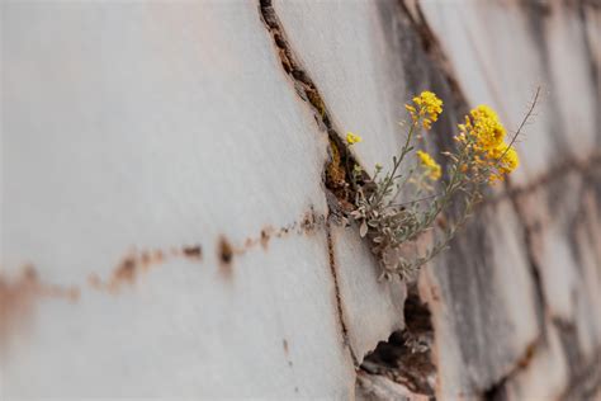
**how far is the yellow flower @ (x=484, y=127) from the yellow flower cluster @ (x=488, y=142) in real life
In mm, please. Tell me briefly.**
Somewhere around 11 mm.

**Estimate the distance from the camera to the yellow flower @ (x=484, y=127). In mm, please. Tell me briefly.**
Somewhere near 1105 mm.

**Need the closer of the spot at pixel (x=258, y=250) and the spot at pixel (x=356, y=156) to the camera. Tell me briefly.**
The spot at pixel (x=258, y=250), it seems.

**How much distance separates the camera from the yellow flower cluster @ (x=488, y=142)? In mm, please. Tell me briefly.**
Looks like 1108 mm.

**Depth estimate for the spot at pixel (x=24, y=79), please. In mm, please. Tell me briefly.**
About 804 mm from the camera.

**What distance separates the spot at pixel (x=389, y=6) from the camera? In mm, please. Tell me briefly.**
1222 mm.

